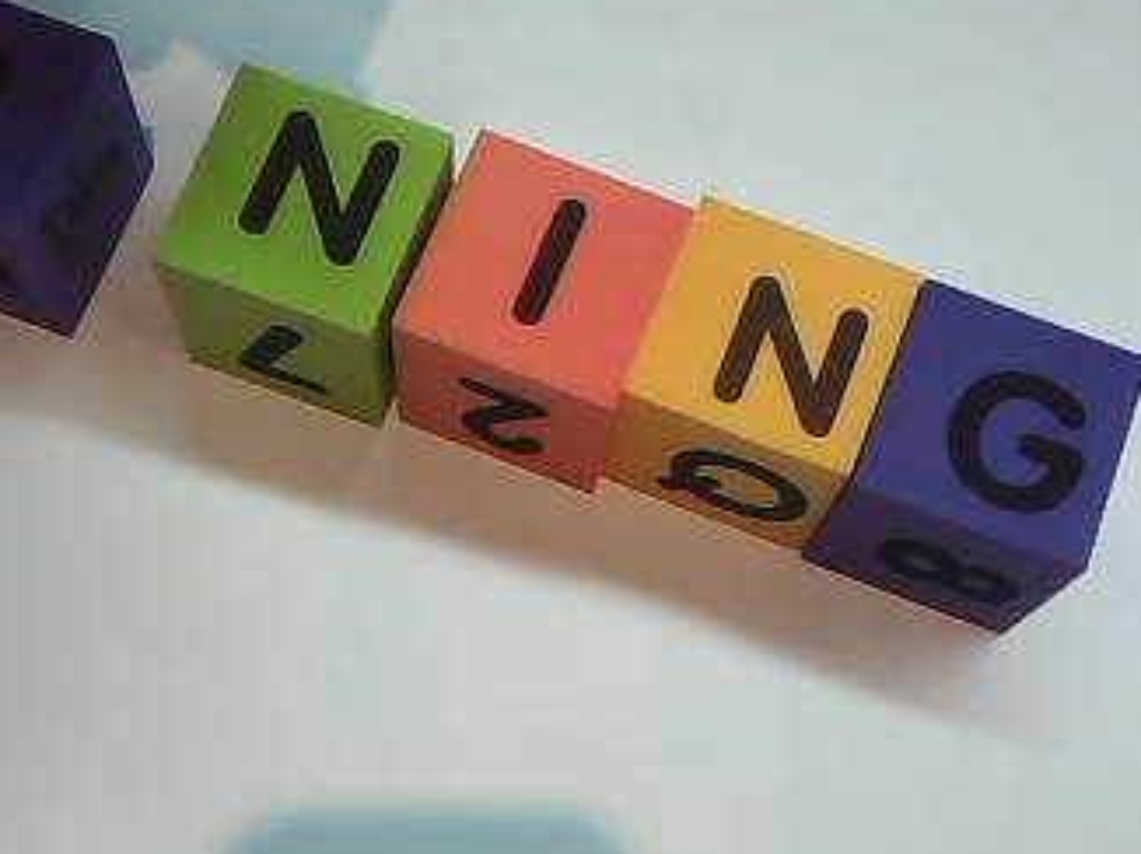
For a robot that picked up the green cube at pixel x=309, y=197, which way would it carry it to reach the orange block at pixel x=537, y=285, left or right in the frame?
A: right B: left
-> A: right
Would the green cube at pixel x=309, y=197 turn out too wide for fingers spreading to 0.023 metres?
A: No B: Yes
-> B: Yes
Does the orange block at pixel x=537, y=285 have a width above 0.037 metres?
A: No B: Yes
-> B: Yes
